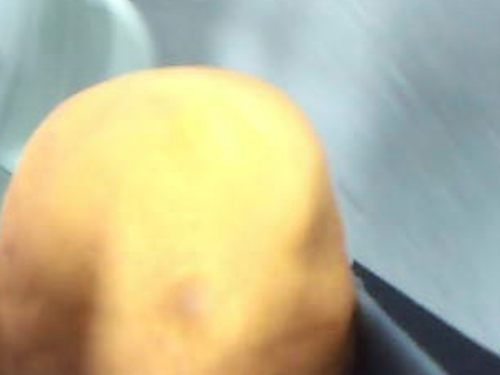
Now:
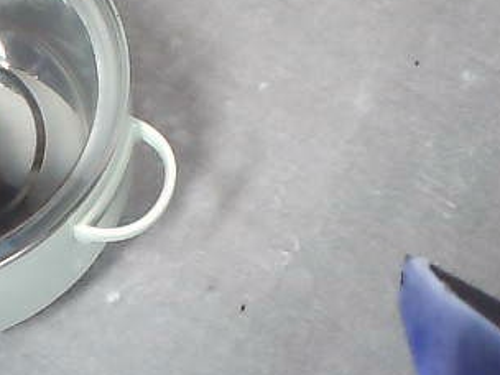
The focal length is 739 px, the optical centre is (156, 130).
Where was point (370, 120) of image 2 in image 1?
out of view
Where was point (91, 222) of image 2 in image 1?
hidden
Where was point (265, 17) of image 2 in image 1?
out of view
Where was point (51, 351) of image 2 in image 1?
hidden
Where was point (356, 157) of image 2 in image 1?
out of view
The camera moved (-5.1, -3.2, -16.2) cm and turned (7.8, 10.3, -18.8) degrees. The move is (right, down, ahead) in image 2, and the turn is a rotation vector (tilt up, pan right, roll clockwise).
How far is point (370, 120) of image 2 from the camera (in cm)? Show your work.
Match in image 1: out of view, so can't triangulate
Estimated depth ≈ 55.2 cm
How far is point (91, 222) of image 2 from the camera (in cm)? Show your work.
Match in image 1: hidden, so can't triangulate
Estimated depth ≈ 39.1 cm
